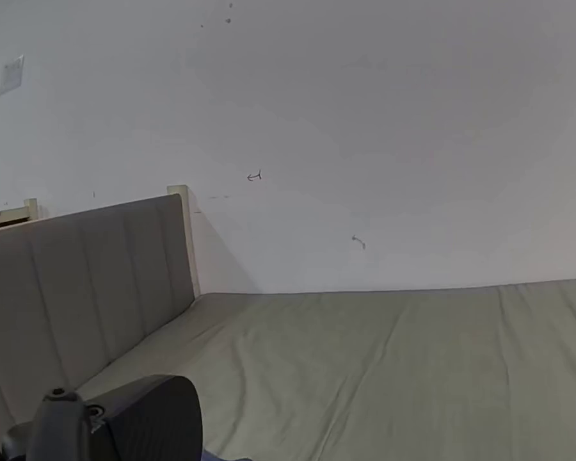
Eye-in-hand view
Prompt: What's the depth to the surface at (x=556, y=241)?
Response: About 95.9 centimetres.

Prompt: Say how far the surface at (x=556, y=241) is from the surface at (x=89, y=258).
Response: About 134.6 centimetres.

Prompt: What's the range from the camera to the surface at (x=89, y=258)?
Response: About 79.2 centimetres.

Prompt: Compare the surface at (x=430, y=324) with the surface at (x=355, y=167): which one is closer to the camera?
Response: The surface at (x=430, y=324).

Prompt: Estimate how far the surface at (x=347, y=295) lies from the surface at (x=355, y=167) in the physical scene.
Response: About 40.6 centimetres.

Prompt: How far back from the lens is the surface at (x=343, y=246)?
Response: About 115.5 centimetres.

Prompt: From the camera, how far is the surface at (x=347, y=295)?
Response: About 113.9 centimetres.

